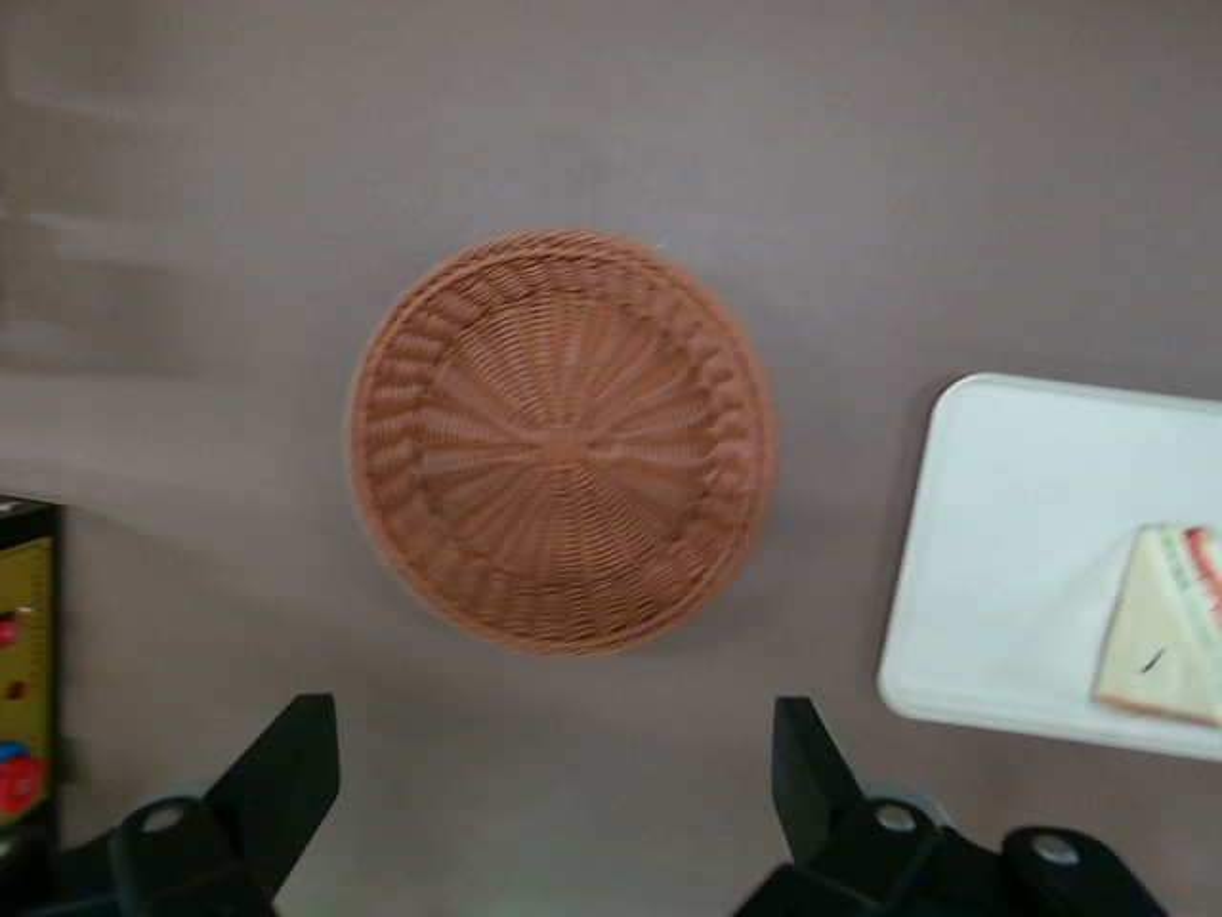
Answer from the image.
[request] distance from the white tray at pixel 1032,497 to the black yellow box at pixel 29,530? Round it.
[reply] 0.75 m
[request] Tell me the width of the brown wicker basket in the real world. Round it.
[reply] 0.29 m
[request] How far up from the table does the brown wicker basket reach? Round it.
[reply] 0.06 m
